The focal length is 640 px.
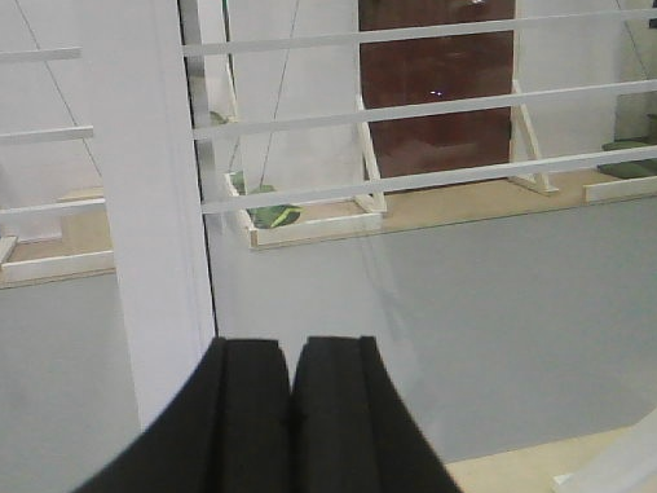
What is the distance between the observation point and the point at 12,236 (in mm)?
547

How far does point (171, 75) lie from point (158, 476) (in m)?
0.437

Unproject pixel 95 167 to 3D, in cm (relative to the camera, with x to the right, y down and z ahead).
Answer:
(-19.4, -6.6, 52.7)

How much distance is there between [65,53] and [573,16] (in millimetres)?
430

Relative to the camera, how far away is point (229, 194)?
553 millimetres

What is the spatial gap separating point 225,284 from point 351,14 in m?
0.253

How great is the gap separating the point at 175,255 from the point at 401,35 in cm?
25.9

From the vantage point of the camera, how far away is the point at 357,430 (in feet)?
0.282

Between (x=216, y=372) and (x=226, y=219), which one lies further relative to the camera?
(x=226, y=219)

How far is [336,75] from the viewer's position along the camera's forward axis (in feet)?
1.779

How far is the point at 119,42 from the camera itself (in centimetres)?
46.4

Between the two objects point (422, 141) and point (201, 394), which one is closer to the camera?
point (201, 394)

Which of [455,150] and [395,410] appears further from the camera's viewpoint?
[455,150]

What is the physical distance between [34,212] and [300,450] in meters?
0.528

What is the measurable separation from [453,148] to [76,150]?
1.057 ft

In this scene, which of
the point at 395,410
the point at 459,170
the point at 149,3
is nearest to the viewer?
the point at 395,410

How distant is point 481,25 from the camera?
53.1 centimetres

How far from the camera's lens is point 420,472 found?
0.261 feet

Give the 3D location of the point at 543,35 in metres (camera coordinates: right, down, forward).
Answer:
(0.184, -0.181, 0.557)

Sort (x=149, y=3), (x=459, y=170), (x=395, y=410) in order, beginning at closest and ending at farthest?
(x=395, y=410) → (x=149, y=3) → (x=459, y=170)

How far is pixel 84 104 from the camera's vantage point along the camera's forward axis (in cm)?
52.5

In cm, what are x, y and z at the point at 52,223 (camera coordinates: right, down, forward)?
(-23.9, -2.0, 55.0)

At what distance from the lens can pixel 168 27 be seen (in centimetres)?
46.5
